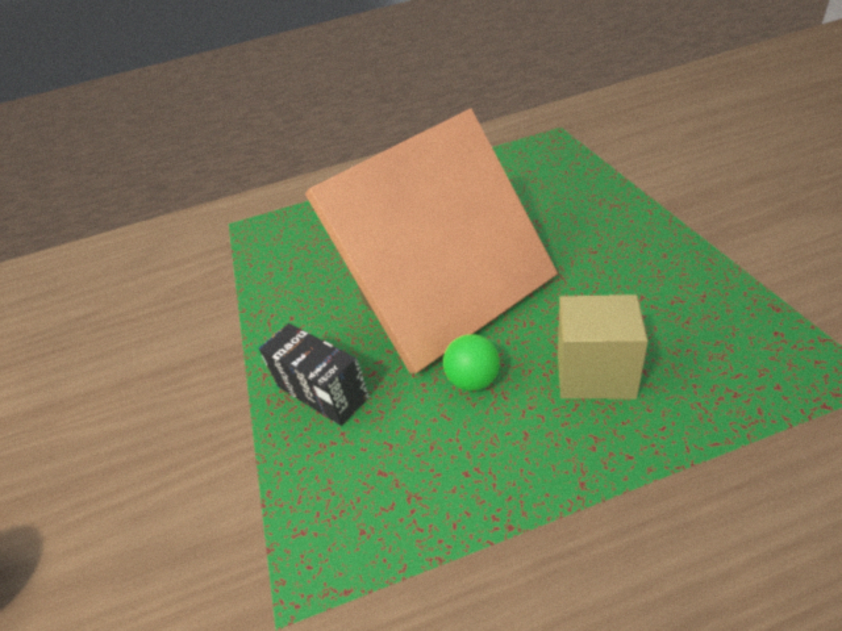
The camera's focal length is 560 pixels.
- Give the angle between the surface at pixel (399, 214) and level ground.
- 52 deg.
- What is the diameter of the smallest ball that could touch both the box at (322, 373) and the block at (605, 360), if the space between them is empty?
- 5.4 in.
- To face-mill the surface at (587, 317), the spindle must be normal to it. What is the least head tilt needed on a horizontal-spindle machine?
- 90 deg.
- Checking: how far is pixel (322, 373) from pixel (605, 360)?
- 7.3 in.
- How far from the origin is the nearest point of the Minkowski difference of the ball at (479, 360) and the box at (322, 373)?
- 2.3 in.
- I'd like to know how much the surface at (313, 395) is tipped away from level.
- 90 deg.
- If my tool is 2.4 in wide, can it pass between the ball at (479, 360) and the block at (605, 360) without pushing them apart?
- No.
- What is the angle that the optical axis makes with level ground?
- 43 deg.
